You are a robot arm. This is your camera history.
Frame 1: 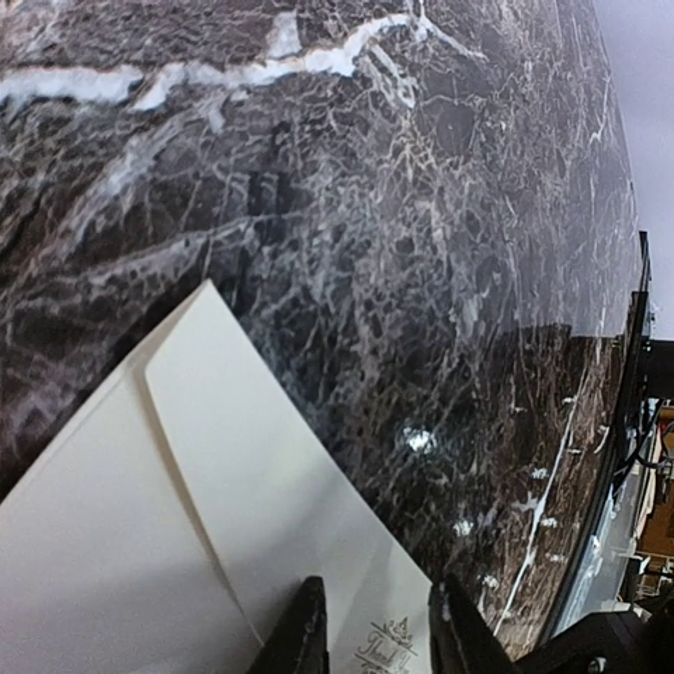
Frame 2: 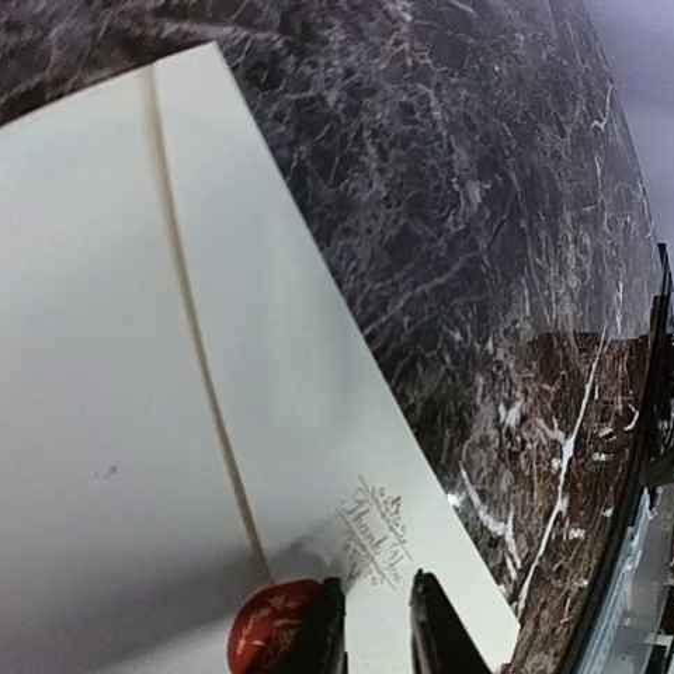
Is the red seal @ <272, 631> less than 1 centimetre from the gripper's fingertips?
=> no
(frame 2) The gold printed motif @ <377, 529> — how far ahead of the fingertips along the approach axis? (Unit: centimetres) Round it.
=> About 2 centimetres.
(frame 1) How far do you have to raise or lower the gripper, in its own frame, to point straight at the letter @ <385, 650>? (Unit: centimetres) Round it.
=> That's 4 centimetres down, gripper frame.
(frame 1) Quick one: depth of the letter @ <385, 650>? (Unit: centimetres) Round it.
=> Its depth is about 12 centimetres.
